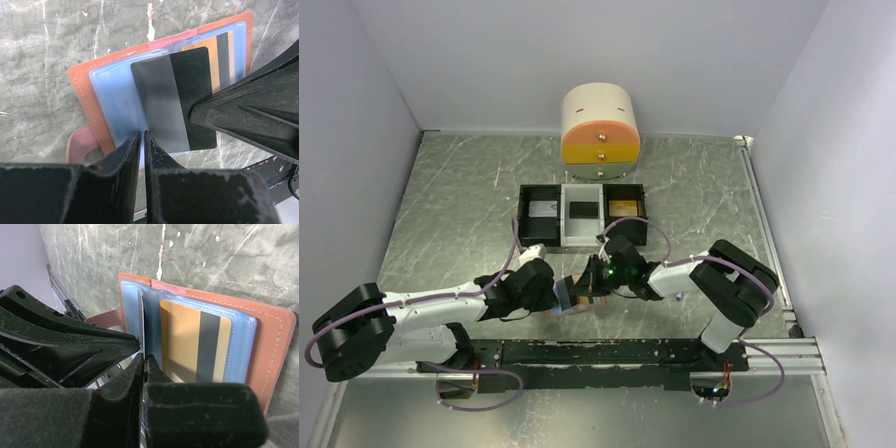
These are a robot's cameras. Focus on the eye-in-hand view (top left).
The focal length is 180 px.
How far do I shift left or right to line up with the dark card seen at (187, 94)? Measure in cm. 2.7 right
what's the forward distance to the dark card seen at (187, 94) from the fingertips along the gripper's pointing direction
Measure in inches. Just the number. 0.7
